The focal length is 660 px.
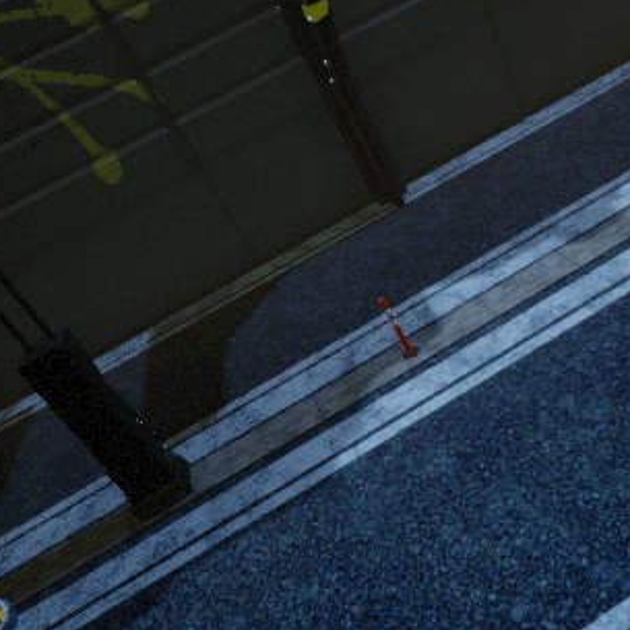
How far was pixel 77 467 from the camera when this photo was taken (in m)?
10.4

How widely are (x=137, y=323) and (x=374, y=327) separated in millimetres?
5414

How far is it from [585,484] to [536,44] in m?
8.96

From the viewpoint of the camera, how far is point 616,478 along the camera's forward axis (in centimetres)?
591

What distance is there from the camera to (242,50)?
10692 millimetres

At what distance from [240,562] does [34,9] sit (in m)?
8.28

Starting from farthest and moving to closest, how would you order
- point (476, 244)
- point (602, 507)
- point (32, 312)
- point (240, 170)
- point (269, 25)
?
point (240, 170)
point (269, 25)
point (476, 244)
point (32, 312)
point (602, 507)

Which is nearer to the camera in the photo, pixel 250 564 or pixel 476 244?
pixel 250 564

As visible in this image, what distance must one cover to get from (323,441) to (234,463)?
3.92ft

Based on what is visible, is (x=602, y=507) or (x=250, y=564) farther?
(x=250, y=564)

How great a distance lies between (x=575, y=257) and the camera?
835 centimetres

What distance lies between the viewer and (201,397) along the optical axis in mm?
10245

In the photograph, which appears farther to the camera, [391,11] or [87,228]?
[87,228]

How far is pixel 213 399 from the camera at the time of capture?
1004cm

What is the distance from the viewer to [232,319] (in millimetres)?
11635

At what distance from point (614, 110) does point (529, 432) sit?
699 centimetres

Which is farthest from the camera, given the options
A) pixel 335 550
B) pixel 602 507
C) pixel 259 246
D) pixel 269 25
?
pixel 259 246

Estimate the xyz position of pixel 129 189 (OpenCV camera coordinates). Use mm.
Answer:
(-3100, -2219, 11514)

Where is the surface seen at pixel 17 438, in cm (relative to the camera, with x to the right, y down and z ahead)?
(-470, 184, 1200)

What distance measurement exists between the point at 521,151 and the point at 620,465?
6.87 meters

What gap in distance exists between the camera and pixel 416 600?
6141mm

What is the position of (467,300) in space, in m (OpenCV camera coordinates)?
(2.09, -0.23, 8.88)

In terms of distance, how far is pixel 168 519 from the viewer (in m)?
8.63
